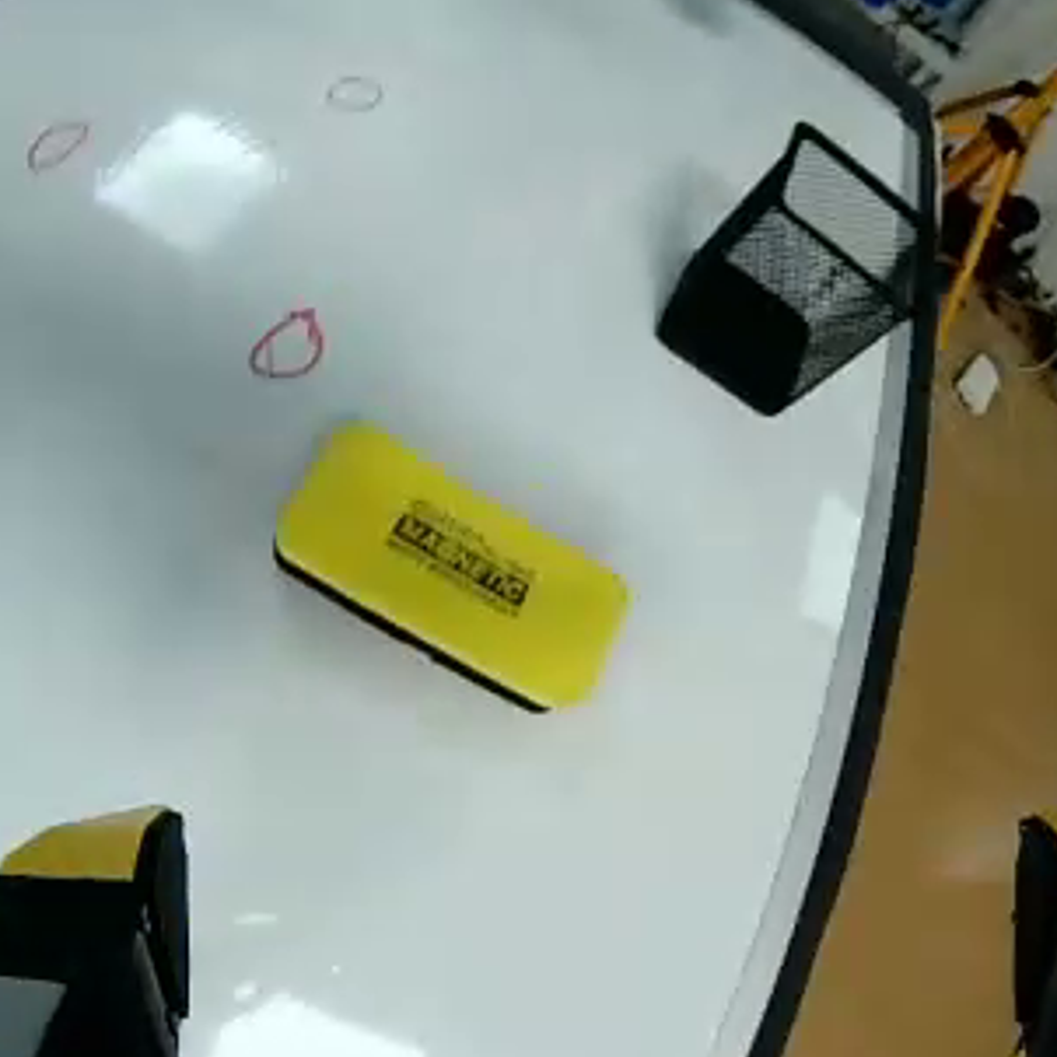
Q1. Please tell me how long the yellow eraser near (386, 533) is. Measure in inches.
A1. 4.3 inches

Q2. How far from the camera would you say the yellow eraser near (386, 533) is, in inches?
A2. 8.4 inches

